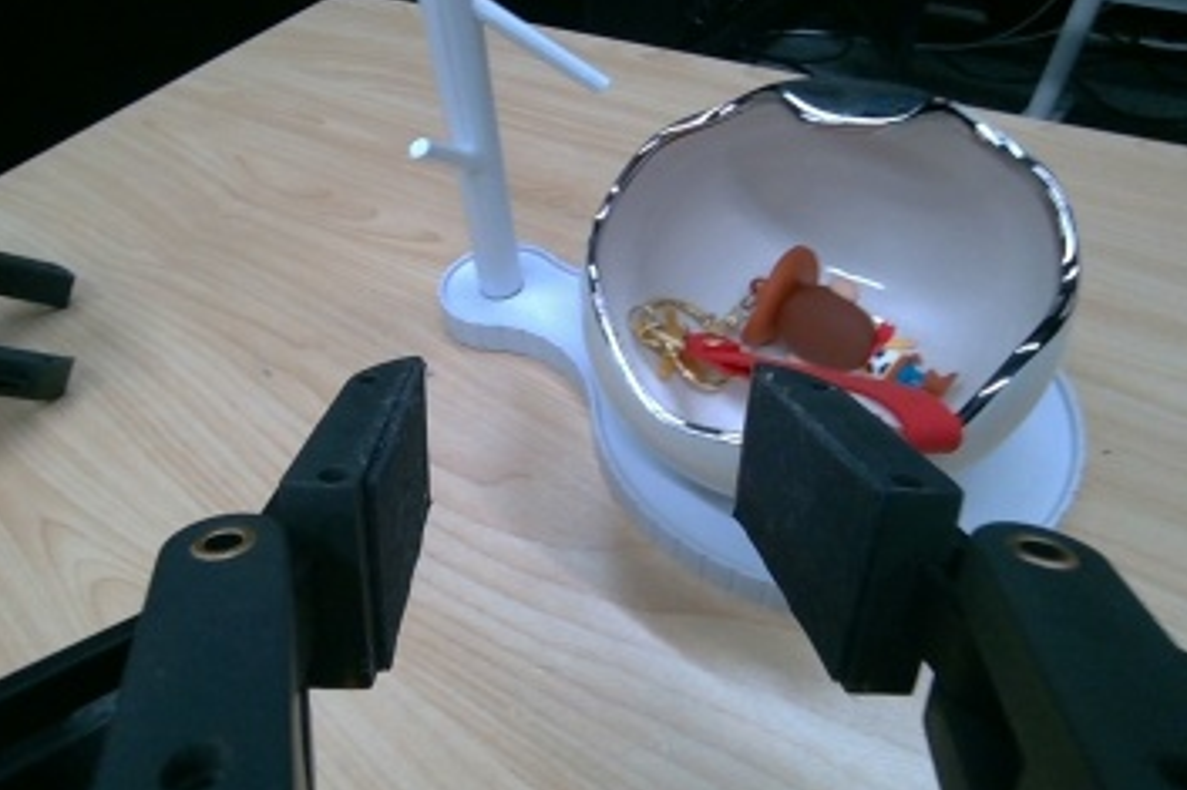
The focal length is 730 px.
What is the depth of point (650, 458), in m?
0.263
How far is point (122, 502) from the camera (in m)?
0.299
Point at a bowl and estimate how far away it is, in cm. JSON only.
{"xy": [852, 169], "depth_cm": 24.6}
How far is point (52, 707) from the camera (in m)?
0.064
